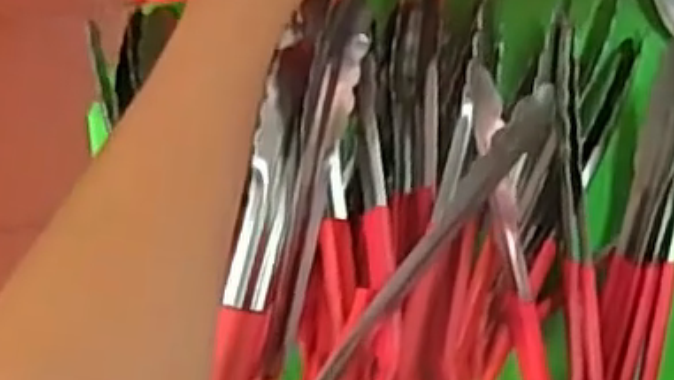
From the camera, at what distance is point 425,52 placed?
53.0cm

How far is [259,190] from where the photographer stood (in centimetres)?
49.2

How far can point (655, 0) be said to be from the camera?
52.9 centimetres

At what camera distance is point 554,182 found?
523 mm

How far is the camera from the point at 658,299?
0.506 m

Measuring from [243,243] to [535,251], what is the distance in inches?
6.06

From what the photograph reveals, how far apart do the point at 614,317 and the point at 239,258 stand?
20.2cm

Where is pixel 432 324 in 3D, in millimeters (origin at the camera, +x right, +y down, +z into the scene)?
(48, 67, 504)

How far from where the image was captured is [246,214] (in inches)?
19.38

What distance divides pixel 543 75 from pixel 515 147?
2.89 inches

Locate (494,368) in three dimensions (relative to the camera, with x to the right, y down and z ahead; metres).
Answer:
(0.082, 0.094, 0.523)

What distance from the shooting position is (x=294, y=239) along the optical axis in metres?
0.504

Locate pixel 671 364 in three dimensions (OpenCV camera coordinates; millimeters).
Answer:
(189, 99, 555)

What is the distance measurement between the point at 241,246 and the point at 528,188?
6.27 inches

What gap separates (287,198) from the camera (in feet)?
1.637

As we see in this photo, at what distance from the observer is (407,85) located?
0.530 m

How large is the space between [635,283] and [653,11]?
0.146m
